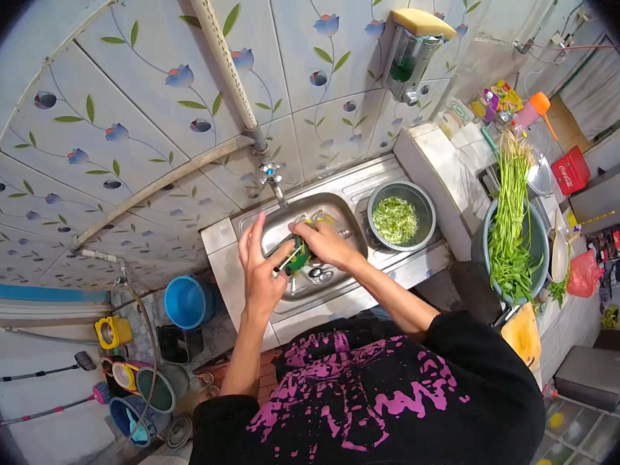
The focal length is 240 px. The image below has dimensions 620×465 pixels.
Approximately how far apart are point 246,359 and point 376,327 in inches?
11.87

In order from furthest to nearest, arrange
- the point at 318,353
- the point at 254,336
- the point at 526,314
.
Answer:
the point at 526,314
the point at 318,353
the point at 254,336

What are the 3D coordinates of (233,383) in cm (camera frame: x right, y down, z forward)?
(-14.5, 28.4, 36.7)

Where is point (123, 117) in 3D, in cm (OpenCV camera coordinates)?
(-30.5, -19.2, 26.6)

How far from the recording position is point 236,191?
27.62 inches

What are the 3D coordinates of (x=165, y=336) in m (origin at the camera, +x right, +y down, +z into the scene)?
(-0.938, 0.662, 1.220)

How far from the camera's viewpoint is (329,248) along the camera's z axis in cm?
39.7

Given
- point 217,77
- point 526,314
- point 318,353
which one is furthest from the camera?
point 526,314

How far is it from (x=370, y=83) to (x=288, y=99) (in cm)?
19.9

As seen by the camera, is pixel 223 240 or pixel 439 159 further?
pixel 223 240

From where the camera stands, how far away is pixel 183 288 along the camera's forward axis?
4.278ft

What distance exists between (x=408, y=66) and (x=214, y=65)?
339 mm

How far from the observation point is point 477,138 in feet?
3.274

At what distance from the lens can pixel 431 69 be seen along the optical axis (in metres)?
0.449

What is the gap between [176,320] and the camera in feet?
4.066

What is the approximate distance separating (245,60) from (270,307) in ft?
1.388

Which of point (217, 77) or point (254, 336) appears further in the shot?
point (254, 336)

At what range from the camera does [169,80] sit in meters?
0.261

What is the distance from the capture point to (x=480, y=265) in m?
0.601

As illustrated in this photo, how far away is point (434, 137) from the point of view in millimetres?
697

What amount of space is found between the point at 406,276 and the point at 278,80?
715mm

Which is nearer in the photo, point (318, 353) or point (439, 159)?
point (318, 353)

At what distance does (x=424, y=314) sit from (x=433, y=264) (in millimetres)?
484
